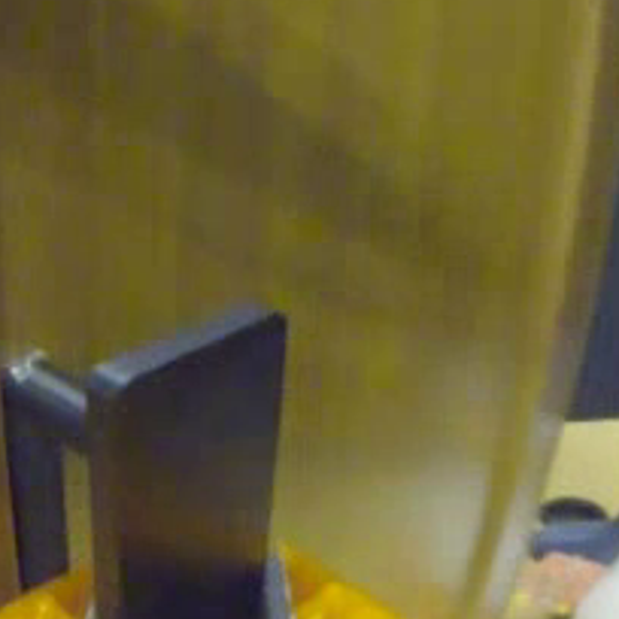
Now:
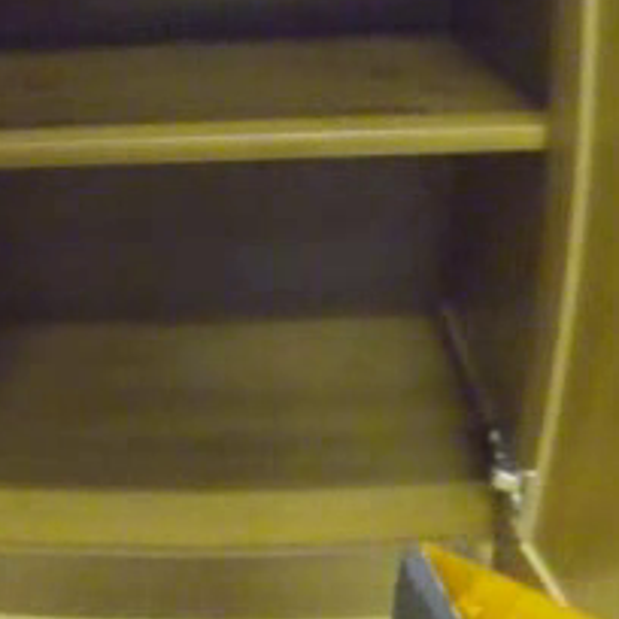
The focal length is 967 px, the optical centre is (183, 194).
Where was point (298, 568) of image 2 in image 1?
out of view
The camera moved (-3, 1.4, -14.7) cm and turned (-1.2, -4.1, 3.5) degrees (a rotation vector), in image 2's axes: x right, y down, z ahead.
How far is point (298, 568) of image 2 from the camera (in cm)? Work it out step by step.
Match in image 1: out of view, so can't triangulate
Depth by eye ≈ 65.8 cm
